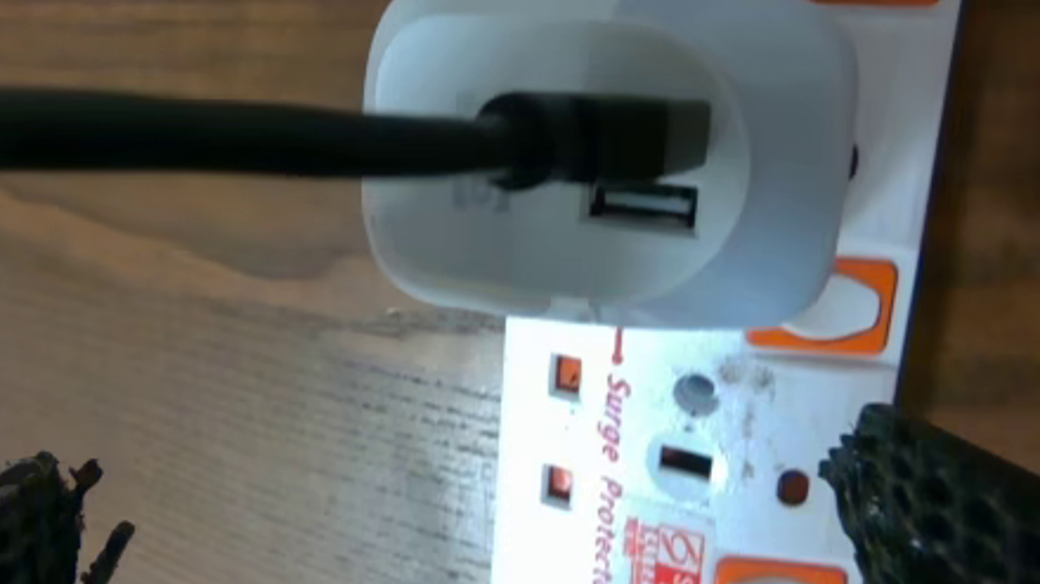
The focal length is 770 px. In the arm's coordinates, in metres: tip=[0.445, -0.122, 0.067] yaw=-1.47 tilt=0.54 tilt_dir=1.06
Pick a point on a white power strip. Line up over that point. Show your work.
White power strip: at (670, 542)
Going straight down, the gripper lands at: (562, 371)
Offset right in the image ≈ 0.021 m
Offset up in the image ≈ -0.030 m
Image right, in the arm's axes = (cos(yaw), sin(yaw)) = (cos(-1.47), sin(-1.47)) = (0.101, -0.995)
Image up, in the arm's axes = (-sin(yaw), cos(yaw)) = (0.995, 0.101)
Move = offset right * image right + offset up * image up = 0.021 * (0.101, -0.995) + (-0.030) * (0.995, 0.101) = (-0.028, -0.024) m
Target = tip + move = (0.445, -0.122) + (-0.028, -0.024) = (0.417, -0.146) m
Length of the move = sqrt((-0.028)^2 + (-0.024)^2) = 0.037 m
Lined up to begin with (within 0.02 m)? 0.037 >= 0.02, so no
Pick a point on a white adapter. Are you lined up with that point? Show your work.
White adapter: at (698, 249)
Going straight down, the gripper lands at: (562, 371)
Offset right in the image ≈ 0.028 m
Offset up in the image ≈ 0.030 m
Image right, in the arm's axes = (cos(yaw), sin(yaw)) = (cos(-1.47), sin(-1.47)) = (0.101, -0.995)
Image up, in the arm's axes = (-sin(yaw), cos(yaw)) = (0.995, 0.101)
Move = offset right * image right + offset up * image up = 0.028 * (0.101, -0.995) + 0.030 * (0.995, 0.101) = (0.033, -0.025) m
Target = tip + move = (0.445, -0.122) + (0.033, -0.025) = (0.478, -0.147) m
Length of the move = sqrt(0.033^2 + (-0.025)^2) = 0.041 m
Lined up (within 0.02 m)? 0.041 >= 0.02, so no
